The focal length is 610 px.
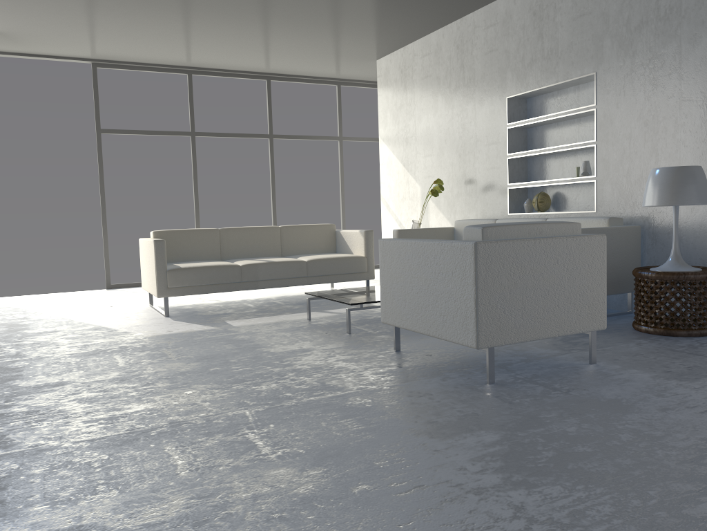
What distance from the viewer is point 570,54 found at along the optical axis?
4518 mm

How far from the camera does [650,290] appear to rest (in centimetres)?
343

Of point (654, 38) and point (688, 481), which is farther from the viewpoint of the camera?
point (654, 38)

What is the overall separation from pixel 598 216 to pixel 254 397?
9.15 ft

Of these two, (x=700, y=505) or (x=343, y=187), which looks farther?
(x=343, y=187)

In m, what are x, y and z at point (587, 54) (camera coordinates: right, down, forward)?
(1.68, -1.51, 4.38)

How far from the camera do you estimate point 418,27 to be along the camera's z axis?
5.86 metres

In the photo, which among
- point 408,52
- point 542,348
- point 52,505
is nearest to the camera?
point 52,505

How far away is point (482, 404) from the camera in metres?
2.28

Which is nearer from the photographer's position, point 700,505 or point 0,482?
point 700,505

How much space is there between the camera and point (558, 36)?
15.1 feet

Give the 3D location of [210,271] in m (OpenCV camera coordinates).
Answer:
(-1.11, 0.05, 4.77)

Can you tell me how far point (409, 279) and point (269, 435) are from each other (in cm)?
115

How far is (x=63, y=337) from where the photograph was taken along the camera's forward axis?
3.94m

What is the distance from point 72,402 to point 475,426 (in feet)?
5.25

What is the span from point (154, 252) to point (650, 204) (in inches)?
133

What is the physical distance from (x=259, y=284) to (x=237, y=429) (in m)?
2.94

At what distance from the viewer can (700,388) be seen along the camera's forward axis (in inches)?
93.9

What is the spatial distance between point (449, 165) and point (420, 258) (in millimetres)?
3319

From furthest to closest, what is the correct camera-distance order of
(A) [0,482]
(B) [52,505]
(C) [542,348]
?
(C) [542,348]
(A) [0,482]
(B) [52,505]

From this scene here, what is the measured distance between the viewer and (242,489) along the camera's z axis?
5.33ft

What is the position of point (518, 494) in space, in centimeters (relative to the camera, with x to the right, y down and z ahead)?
(41, 57, 154)

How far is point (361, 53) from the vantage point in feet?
22.1
